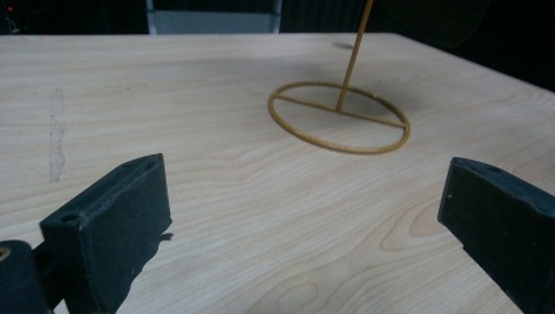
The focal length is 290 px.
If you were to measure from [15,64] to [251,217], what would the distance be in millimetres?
346

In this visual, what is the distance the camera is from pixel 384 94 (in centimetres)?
39.0

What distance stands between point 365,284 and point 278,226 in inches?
2.41

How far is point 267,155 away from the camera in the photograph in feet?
0.804

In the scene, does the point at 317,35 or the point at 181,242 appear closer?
the point at 181,242

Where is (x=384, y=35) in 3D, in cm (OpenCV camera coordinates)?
(26.5, -30.3, 70.4)

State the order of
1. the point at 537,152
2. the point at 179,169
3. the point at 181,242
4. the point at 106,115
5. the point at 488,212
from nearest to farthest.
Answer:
the point at 488,212
the point at 181,242
the point at 179,169
the point at 106,115
the point at 537,152

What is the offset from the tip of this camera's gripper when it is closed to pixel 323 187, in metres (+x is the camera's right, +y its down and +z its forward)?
(0.026, 0.016, 0.106)

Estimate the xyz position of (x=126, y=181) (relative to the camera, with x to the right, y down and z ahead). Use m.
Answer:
(-0.037, 0.006, 0.069)

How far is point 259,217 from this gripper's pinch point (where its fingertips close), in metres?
0.084

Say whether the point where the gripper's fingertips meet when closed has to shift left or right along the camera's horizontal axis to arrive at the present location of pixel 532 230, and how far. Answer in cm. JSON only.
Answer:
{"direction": "right", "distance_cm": 4.5}

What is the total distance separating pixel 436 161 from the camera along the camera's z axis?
269 mm

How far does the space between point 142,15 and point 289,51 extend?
1349 millimetres

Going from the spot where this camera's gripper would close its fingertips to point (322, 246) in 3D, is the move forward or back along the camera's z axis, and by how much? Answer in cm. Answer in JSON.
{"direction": "forward", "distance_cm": 6.2}

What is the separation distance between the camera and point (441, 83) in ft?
1.526

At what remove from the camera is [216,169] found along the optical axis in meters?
0.222

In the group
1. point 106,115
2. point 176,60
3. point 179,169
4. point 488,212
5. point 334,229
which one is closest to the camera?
point 488,212

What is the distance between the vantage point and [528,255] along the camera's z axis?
0.062 m

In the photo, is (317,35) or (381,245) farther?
(317,35)

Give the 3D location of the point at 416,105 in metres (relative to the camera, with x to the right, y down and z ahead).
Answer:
(0.184, -0.069, 0.374)

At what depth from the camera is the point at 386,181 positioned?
0.775 ft

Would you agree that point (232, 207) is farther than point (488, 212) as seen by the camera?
Yes

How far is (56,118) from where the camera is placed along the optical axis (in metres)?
0.250

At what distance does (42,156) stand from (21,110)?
8.1 centimetres

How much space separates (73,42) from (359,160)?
42.6 centimetres

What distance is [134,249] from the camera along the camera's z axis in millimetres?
70

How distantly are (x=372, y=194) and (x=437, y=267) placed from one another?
0.066 m
